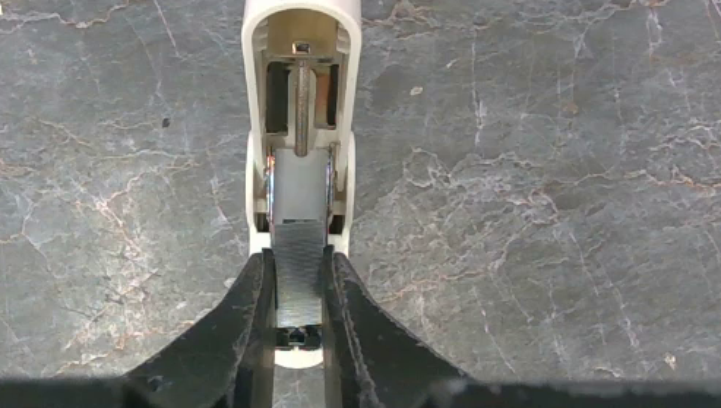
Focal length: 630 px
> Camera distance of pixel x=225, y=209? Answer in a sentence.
Its depth is about 17.8 cm.
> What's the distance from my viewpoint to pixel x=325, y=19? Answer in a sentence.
The depth is 11.5 cm.
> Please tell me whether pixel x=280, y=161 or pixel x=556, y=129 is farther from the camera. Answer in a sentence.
Pixel x=556, y=129 is further away.
